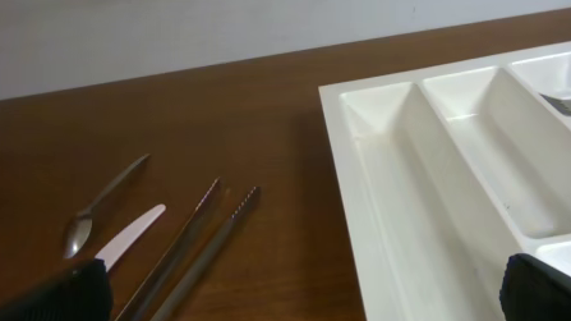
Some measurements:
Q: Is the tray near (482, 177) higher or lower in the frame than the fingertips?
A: higher
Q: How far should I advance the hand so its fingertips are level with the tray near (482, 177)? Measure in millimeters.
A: 165 millimeters
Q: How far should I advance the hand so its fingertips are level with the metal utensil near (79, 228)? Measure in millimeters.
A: 214 millimeters
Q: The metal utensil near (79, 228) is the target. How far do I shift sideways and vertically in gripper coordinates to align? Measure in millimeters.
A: 200 millimeters to the left / 161 millimeters down
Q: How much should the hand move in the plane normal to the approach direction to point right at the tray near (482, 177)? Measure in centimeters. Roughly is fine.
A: 12 centimeters to the right / 8 centimeters down
